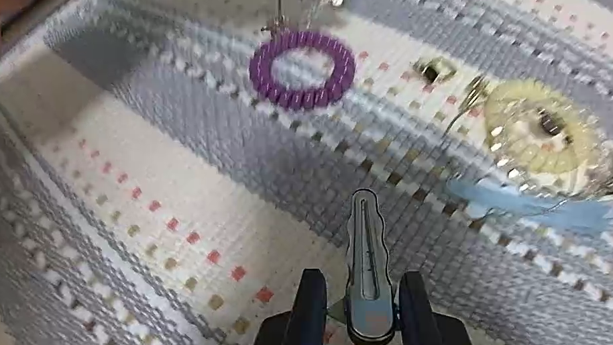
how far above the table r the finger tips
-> 0.6 inches.
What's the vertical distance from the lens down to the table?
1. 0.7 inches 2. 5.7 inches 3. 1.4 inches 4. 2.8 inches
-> 2
